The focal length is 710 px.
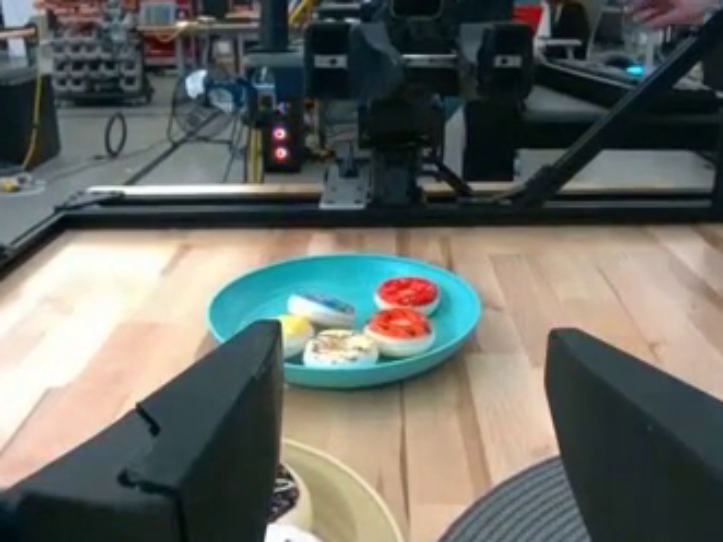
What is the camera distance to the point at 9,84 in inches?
134.03

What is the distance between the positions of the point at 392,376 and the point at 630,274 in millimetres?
262

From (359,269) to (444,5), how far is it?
0.704 feet

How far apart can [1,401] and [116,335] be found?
79mm

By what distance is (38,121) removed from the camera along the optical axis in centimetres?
351.1

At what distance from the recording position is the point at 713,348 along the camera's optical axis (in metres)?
0.454

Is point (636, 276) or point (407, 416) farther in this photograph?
point (636, 276)

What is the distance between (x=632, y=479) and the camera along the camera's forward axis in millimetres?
82

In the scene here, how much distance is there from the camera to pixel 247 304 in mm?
508

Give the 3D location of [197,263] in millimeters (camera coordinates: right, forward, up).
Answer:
(-133, 577, 7)

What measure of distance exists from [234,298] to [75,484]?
17.68 inches

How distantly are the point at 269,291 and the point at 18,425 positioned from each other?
20.6 centimetres

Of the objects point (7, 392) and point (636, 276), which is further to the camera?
point (636, 276)

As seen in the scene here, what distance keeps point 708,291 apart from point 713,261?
0.063 m

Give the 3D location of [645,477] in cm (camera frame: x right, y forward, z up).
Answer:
(3.1, 7.9, -2.3)

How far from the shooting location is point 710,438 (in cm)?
7.2

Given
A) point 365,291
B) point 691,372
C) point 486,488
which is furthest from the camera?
point 365,291

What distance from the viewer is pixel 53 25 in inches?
163.44

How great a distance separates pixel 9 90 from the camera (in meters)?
3.412

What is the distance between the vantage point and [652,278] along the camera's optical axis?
1.822 feet

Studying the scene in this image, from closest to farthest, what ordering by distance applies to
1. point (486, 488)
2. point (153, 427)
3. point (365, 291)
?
point (153, 427) → point (486, 488) → point (365, 291)

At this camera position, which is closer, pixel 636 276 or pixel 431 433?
pixel 431 433

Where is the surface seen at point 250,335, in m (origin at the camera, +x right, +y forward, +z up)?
(-0.016, 0.099, -0.009)
